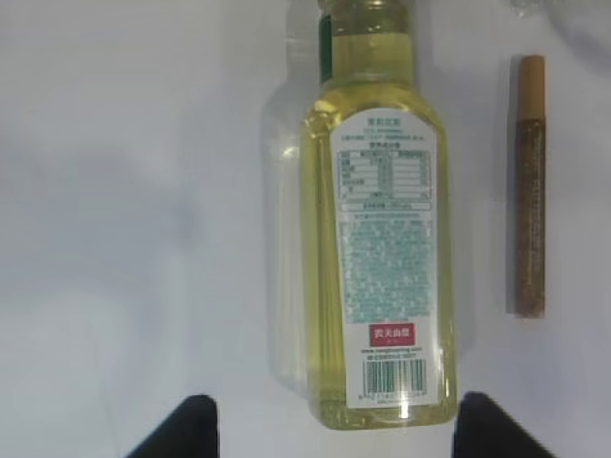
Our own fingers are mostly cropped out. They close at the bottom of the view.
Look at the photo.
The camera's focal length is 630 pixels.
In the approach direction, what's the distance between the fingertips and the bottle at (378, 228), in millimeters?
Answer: Approx. 134 millimeters.
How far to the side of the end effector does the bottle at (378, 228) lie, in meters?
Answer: That's 0.017 meters right.
